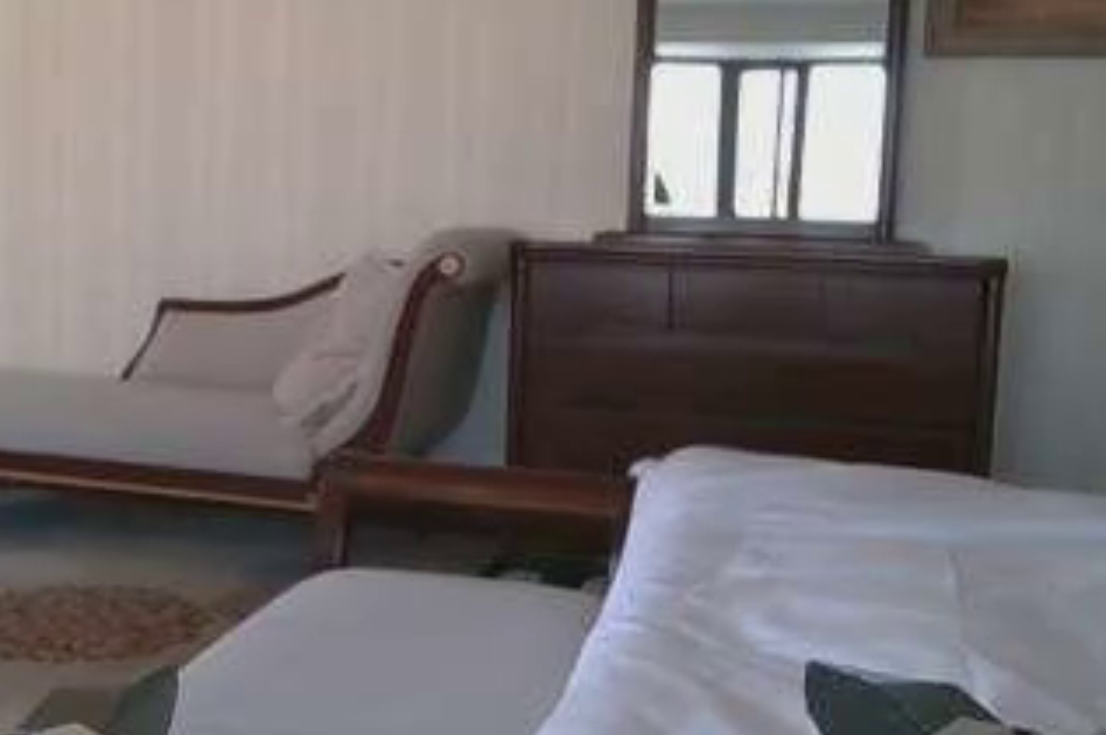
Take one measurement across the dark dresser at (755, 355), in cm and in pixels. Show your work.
Real size: about 113.8 cm
Opposite edges: (509, 355), (995, 355)
Size in pixels = 995 - 509 = 486 px
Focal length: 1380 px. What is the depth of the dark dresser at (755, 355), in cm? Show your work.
Distance from the camera = focal length * real size / size in pixels = 1380 * 113.8 / 486 = 323.1 cm
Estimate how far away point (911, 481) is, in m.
1.704
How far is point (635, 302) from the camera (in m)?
3.362
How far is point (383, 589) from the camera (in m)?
1.852
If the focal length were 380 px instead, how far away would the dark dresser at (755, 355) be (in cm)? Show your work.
Distance from the camera = focal length * real size / size in pixels = 380 * 113.8 / 486 = 89.0 cm
